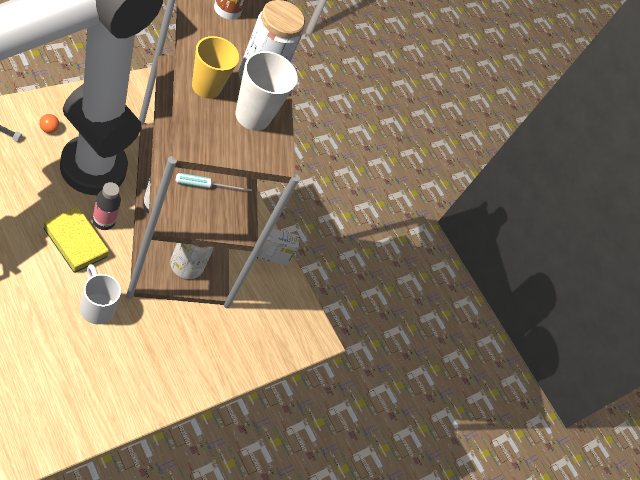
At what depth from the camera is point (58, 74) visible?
2936mm

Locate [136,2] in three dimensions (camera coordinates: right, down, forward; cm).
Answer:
(-27.9, -36.1, 129.0)

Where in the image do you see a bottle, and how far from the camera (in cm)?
[107,207], 162.8 cm

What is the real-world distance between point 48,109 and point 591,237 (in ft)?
5.276

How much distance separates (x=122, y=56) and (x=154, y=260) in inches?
17.12

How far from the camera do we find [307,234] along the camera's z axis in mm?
2941

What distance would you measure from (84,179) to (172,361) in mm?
411

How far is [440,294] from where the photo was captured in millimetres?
2998

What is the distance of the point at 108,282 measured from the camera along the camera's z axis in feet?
5.183

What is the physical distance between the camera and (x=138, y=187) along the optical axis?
175.1 cm

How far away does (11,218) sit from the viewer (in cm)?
164.4

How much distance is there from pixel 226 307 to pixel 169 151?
34.3 cm

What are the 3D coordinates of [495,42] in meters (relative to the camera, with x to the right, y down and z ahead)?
(0.785, -0.884, 3.793)

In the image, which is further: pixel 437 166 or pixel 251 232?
pixel 437 166

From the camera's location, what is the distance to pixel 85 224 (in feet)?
5.437

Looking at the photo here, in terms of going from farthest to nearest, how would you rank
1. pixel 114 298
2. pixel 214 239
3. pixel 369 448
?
pixel 369 448
pixel 114 298
pixel 214 239

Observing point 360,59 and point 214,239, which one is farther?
point 360,59

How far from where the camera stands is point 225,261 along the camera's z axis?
173.0 cm

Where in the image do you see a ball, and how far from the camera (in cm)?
(49, 123), 173.6 cm
